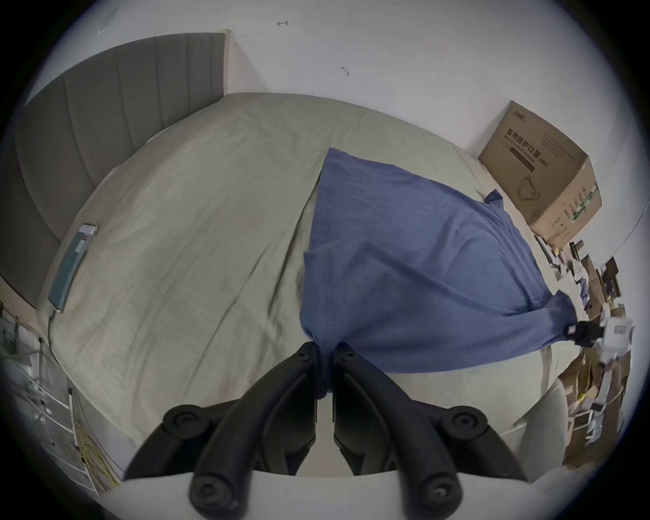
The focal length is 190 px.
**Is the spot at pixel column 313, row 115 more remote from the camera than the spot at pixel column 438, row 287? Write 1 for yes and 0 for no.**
1

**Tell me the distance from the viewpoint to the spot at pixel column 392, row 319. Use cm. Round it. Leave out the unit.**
18

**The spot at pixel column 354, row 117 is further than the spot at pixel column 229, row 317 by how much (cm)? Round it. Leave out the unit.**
40

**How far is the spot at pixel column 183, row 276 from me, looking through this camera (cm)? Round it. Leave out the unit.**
17

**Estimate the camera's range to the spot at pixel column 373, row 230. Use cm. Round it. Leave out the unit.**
25

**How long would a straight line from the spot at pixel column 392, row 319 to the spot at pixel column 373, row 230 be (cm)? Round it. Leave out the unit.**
12

